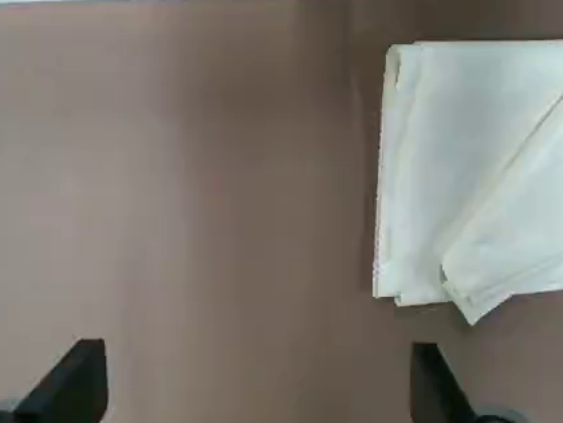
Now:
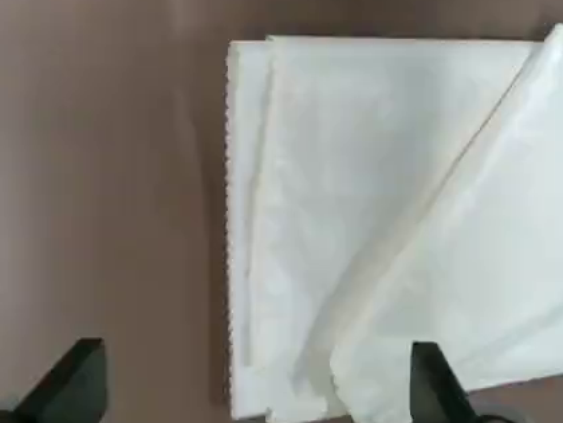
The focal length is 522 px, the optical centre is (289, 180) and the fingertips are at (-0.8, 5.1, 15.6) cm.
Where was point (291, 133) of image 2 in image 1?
[427, 108]
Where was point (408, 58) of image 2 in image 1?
[509, 54]
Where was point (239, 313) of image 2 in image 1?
[383, 226]
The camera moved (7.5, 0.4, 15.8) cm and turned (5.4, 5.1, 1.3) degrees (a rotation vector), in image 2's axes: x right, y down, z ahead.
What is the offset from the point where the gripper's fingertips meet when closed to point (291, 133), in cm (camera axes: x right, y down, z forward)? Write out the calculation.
Match in image 1: (427, 108)
Lens distortion: small
Corrected for the turn = (427, 108) rotated by (-5.4, -5.1, -1.3) degrees = (376, 156)
Disparity in x = 376 - 291 = 85 px
Pixels from centre = 376 - 289 = 87 px
Depth = (focal length * move right - pixels from centre * move ahead) / disparity = (522 * 7.5 - 87 * 15.8) / 85 = (3915 - 1374.6) / 85 = 2540.4 / 85 = 29.9 cm
Right of the camera = (x - centre x) * depth / focal length = (291 - 289) * 29.9 / 522 = 0.1 cm
Down from the camera = (y - centre y) * depth / focal length = (133 - 180) * 29.9 / 522 = -2.7 cm
From the fingertips = (right, down, depth) - fingertips = (0.1, -2.7, 29.9) - (-0.8, 5.1, 15.6) = (0.9, -7.8, 14.3) cm
If I closed now, would that point be between the fingertips? no
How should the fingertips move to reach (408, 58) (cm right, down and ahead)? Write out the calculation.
Match in image 1: (509, 54)
Lens distortion: small
Corrected for the turn = (509, 54) rotated by (-5.4, -5.1, -1.3) degrees = (451, 104)
Disparity in y = 104 - 58 = 46 px
Pixels from centre = 104 - 180 = -76 px
Depth = (focal length * move down - pixels from centre * move ahead) / disparity = (522 * 0.4 - (-76) * 15.8) / 46 = (208.8 - (-1200.8)) / 46 = 1409.6 / 46 = 30.6 cm
Right of the camera = (x - centre x) * depth / focal length = (408 - 289) * 30.6 / 522 = 7.0 cm
Down from the camera = (y - centre y) * depth / focal length = (58 - 180) * 30.6 / 522 = -7.2 cm
From the fingertips = (right, down, depth) - fingertips = (7.0, -7.2, 30.6) - (-0.8, 5.1, 15.6) = (7.8, -12.3, 15.0) cm
If I closed now, would that point be between the fingertips? no
